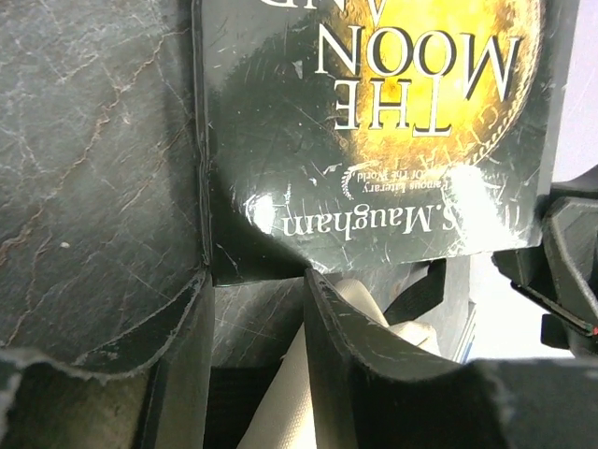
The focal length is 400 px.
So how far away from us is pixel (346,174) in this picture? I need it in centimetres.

14.8 centimetres or so.

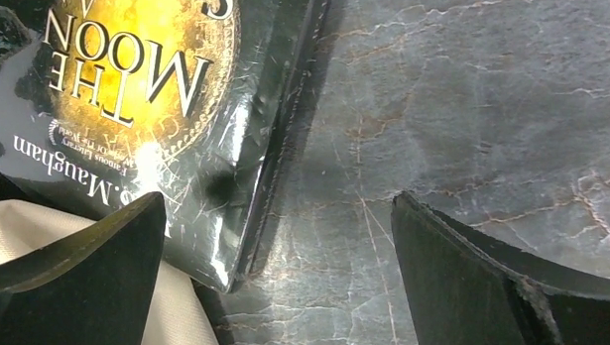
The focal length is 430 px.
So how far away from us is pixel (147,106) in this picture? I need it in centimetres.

16.4 centimetres or so.

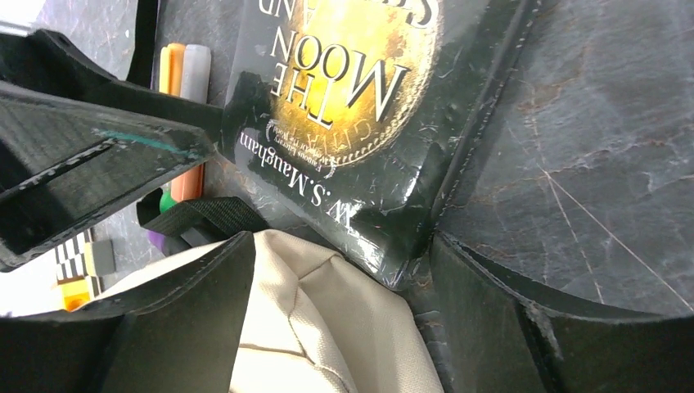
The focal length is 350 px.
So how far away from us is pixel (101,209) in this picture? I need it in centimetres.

14.0 centimetres or so.

